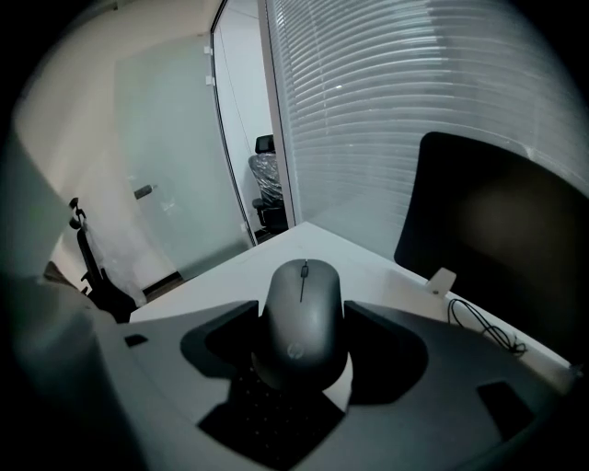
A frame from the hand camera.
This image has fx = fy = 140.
Q1. For this image, determine the depth of the mouse seen at (304,318). I need it in millimetres.
A1. The mouse seen at (304,318) sits about 80 mm away.

Q2. What's the depth to pixel (384,197)? I need it in millimetres.
A2. Pixel (384,197) sits about 255 mm away.

Q3. Pixel (341,286) is how far from the camera? I need it in millimetres.
A3. 247 mm from the camera.

Q4. how much farther is pixel (178,261) compared to pixel (197,282)
I need it in millimetres.
A4. Around 913 mm, I think.

Q5. what depth is pixel (211,211) at
I need it in millimetres.
A5. 1191 mm, roughly.

